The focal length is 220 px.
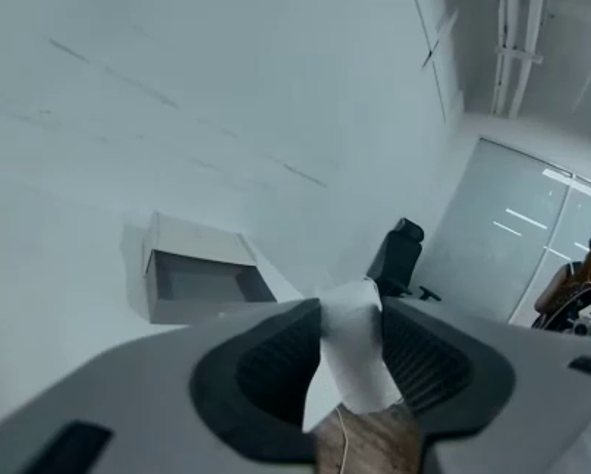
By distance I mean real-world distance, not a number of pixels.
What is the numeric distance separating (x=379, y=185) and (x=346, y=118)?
21.83 inches

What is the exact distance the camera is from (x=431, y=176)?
1761mm

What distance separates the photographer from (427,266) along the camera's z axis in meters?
1.893

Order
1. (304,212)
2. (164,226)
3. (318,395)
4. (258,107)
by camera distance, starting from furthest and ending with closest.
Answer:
(304,212) → (258,107) → (164,226) → (318,395)

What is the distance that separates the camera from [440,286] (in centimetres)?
182.9

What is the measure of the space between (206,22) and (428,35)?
114.8 cm

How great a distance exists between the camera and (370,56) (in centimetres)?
63.4

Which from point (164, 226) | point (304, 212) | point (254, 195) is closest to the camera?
point (164, 226)

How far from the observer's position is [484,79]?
56.37 inches

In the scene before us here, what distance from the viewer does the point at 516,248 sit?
1.371 metres

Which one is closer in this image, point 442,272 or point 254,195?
point 254,195

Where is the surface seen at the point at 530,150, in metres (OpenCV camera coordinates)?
(2.165, -0.736, 1.225)

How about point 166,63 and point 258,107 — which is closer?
point 166,63

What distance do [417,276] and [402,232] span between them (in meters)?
0.533

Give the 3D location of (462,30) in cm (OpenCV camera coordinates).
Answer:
(114.2, -148.8, 85.7)

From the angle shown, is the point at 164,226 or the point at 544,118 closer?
the point at 164,226

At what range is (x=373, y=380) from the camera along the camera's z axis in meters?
0.103

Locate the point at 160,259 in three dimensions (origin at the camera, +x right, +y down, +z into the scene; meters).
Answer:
(-0.249, 0.046, 0.404)

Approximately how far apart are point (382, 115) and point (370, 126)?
101 millimetres

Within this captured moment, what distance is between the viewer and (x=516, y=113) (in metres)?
1.214

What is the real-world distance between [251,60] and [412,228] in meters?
1.796

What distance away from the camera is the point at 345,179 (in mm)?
966

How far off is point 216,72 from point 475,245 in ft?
7.352
